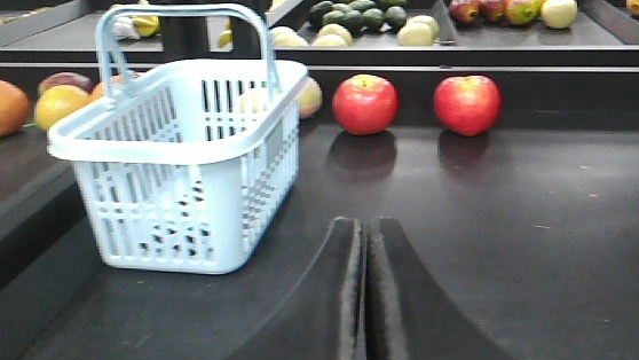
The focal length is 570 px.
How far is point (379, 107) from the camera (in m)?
0.84
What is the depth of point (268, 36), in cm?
57.2
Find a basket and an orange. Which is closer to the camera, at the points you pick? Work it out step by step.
Basket: pixel (181, 156), depth: about 48.1 cm
Orange: pixel (60, 101), depth: about 88.4 cm
Comparison: 48.1 < 88.4
Closer: basket
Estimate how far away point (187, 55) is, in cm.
105.5
